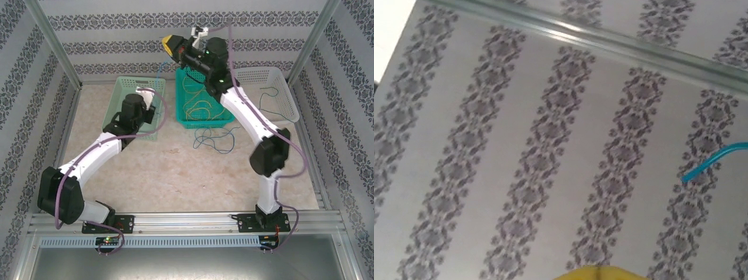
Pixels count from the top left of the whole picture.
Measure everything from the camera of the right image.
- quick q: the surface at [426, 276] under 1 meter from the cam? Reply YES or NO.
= YES
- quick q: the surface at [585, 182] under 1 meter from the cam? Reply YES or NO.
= YES
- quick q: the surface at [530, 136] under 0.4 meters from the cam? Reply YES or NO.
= NO
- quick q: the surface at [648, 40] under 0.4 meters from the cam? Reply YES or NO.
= NO
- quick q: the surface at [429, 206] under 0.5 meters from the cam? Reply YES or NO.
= NO
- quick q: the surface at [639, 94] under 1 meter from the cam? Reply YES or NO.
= YES
